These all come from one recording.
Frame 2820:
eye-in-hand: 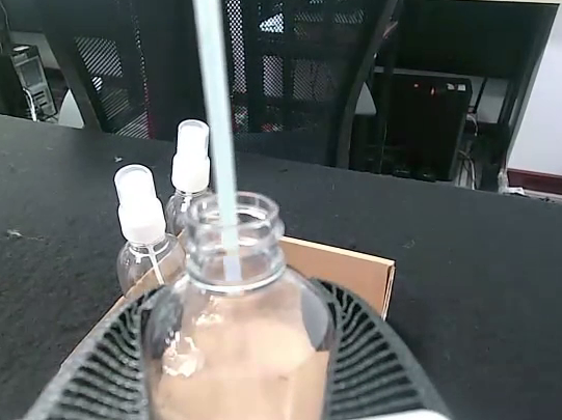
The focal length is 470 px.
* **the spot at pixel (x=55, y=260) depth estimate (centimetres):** 36.9
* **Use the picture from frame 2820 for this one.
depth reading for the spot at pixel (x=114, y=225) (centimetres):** 40.0
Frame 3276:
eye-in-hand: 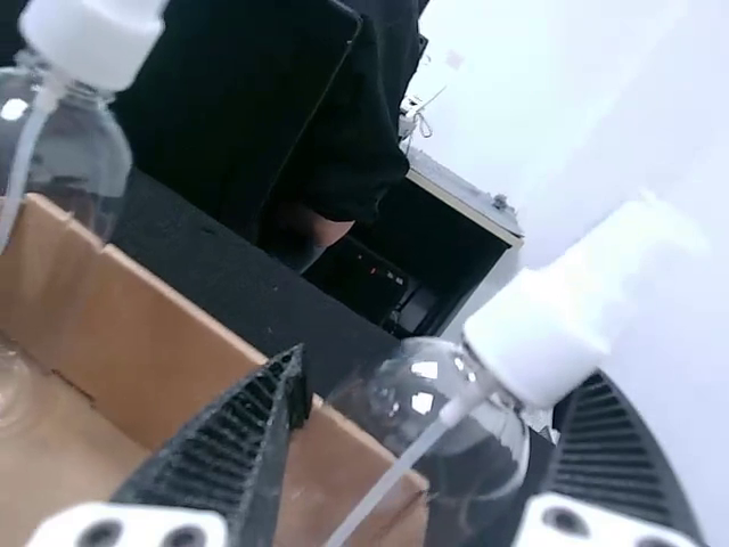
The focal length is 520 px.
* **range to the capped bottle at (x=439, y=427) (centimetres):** 10.1
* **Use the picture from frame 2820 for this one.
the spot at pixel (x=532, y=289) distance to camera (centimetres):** 33.7
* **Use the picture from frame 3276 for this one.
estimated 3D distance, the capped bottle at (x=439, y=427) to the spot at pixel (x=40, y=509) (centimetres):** 10.7
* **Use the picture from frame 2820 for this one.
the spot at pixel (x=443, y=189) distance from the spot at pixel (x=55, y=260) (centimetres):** 33.4
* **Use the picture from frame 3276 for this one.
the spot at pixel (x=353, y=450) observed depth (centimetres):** 10.2
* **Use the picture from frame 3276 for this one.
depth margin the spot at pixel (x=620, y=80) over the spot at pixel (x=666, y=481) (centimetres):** 120.2
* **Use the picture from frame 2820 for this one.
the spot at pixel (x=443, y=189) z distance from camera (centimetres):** 43.0
